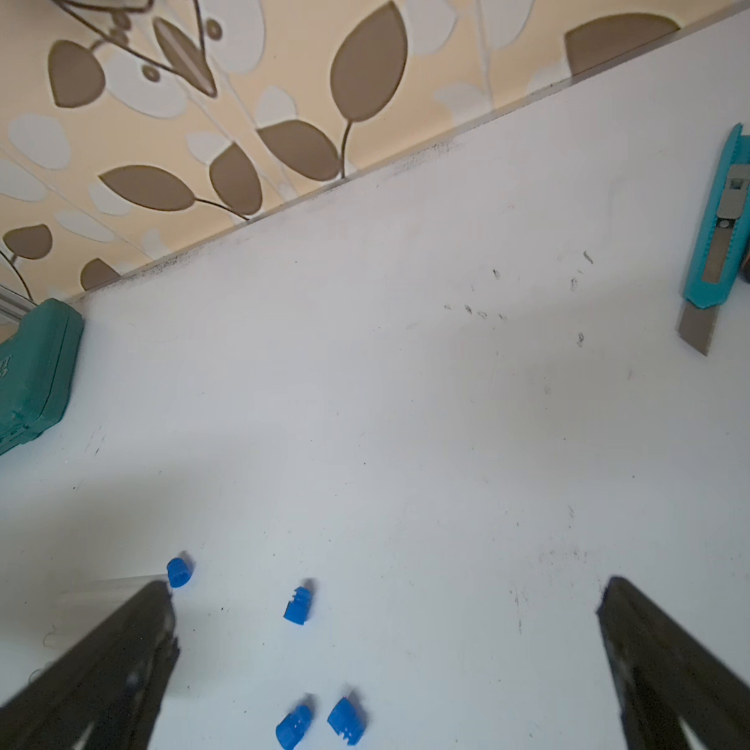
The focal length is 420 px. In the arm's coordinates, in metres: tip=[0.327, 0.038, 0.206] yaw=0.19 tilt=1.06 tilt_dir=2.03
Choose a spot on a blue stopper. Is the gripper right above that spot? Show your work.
Blue stopper: at (344, 720)
Spot straight below the gripper: (524, 624)
Gap right in the picture: about -0.113 m
Gap up in the picture: about -0.048 m
Picture right, in the arm's axes = (cos(yaw), sin(yaw)) = (cos(0.19), sin(0.19)) = (0.982, 0.189)
Picture up, in the arm's axes = (-sin(yaw), cos(yaw)) = (-0.189, 0.982)
Move = gap right * picture right + gap up * picture up = -0.113 * (0.982, 0.189) + (-0.048) * (-0.189, 0.982) = (-0.102, -0.068) m
New position = tip + move = (0.327, 0.038) + (-0.102, -0.068) = (0.225, -0.030) m
Distance to move = sqrt((-0.102)^2 + (-0.068)^2) = 0.123 m
Lined up (within 0.02 m)? 0.123 >= 0.02, so no
